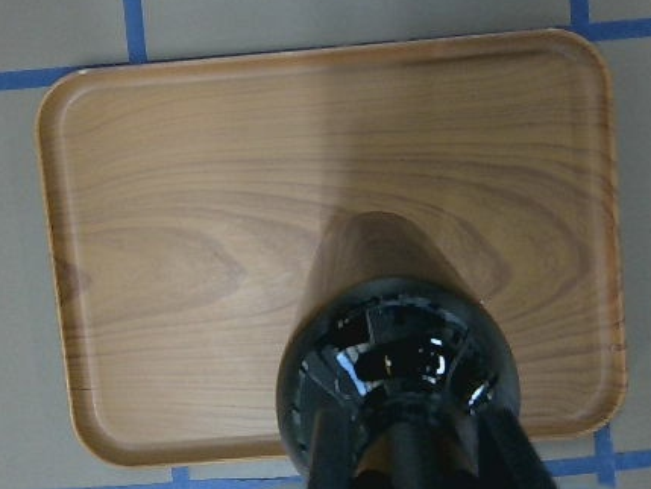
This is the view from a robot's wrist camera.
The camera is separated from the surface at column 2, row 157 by 40.2cm.
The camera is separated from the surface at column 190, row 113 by 38.8cm.
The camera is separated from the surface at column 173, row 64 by 38.4cm.
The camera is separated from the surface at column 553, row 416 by 39.8cm.
